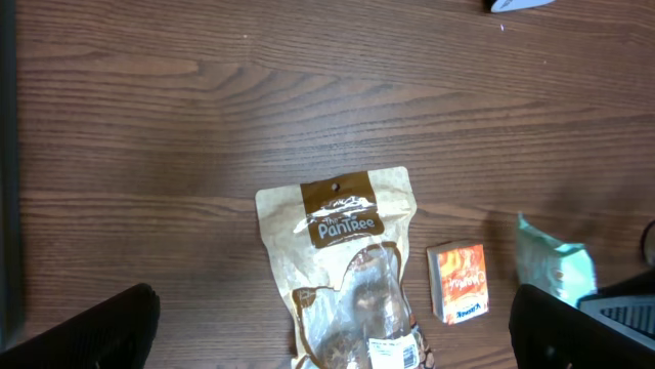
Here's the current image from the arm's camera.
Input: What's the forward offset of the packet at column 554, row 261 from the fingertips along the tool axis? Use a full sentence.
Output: Along the tool axis, the packet at column 554, row 261 sits beyond the tool tip by 16.2 cm.
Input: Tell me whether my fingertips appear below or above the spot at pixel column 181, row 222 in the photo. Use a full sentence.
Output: The fingertips appear below the spot at pixel column 181, row 222 in the photo.
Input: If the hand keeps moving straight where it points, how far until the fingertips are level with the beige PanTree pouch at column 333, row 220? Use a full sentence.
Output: The remaining forward travel before the fingers are even with the beige PanTree pouch at column 333, row 220 is 19.1 cm.
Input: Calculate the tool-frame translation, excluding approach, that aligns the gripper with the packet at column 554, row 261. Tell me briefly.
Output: It's 20.0 cm to the right and 11.7 cm down.
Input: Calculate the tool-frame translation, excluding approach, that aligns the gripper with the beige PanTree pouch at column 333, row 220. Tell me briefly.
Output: Go 0.4 cm to the right and 9.2 cm down.
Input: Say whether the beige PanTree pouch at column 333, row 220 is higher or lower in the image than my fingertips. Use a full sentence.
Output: The beige PanTree pouch at column 333, row 220 is higher in the image.
